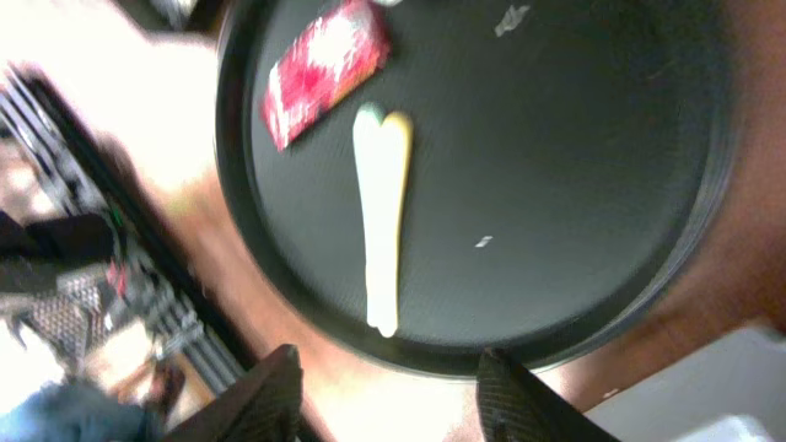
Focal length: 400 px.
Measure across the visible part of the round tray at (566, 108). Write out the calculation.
Real size ≈ 36.8 cm
Opposite edges: (222, 187), (723, 187)
Size in the image = 723 - 222 = 501 px
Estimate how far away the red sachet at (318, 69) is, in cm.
30.6
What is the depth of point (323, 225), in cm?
34.7
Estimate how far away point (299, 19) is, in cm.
31.5
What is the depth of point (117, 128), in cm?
41.4
